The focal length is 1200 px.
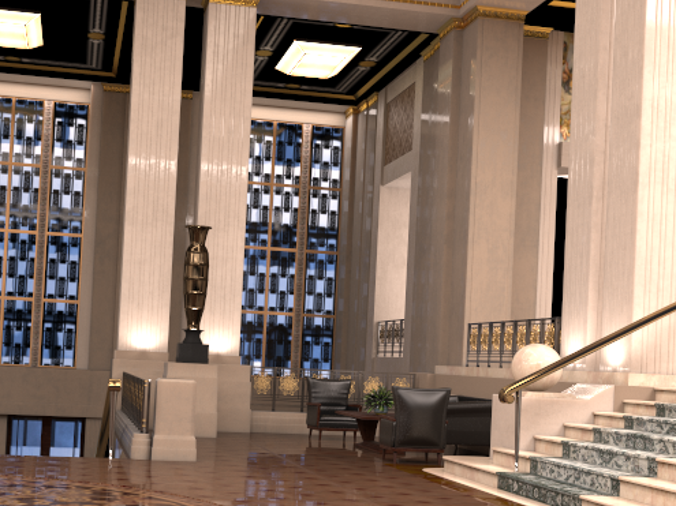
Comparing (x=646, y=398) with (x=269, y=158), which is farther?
(x=269, y=158)

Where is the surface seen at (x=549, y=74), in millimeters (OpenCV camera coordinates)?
(3257, -2740, 18790)

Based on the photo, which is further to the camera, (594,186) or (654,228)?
(594,186)

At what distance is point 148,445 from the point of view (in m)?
11.8

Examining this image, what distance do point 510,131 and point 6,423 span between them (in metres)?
11.4

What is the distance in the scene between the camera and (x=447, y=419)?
14.1m

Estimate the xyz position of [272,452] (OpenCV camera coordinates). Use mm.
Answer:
(-748, 2274, 13596)

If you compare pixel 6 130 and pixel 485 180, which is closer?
pixel 485 180

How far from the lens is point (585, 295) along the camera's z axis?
1290cm

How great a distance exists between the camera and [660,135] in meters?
12.0

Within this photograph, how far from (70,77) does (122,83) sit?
1.00 meters

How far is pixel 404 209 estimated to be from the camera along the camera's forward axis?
2306cm

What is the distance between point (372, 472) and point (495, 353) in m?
4.81

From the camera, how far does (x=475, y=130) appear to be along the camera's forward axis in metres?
17.7

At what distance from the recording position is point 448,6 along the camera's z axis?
18.3 metres

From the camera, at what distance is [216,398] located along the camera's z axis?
15.6 meters

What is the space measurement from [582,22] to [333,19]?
606 cm

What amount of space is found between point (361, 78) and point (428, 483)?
13.5 meters

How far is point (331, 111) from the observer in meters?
25.5

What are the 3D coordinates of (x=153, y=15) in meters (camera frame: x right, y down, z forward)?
(-2.65, -3.39, 17.49)

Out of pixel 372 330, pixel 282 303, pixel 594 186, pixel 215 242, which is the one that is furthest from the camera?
pixel 282 303

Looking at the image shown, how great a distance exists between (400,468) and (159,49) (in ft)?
26.2

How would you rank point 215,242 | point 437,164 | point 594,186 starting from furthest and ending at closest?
1. point 437,164
2. point 215,242
3. point 594,186
